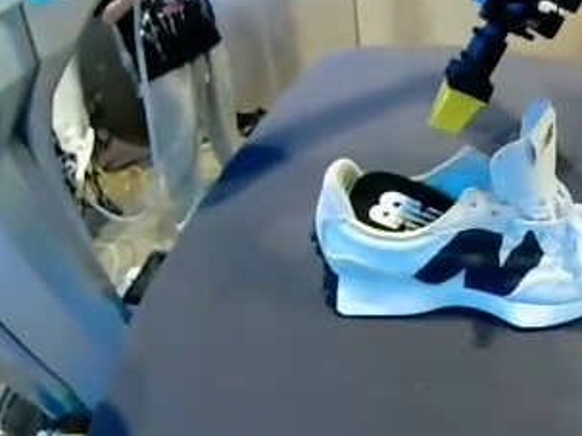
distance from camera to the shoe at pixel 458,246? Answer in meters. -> 0.27 m
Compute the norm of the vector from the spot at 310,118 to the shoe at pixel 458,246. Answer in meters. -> 0.46 m
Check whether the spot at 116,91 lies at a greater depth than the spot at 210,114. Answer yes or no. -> yes
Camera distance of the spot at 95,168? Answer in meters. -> 2.96 m
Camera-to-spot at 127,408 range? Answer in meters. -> 0.33 m
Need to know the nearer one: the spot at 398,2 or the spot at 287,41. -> the spot at 398,2
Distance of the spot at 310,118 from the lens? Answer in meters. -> 0.68 m
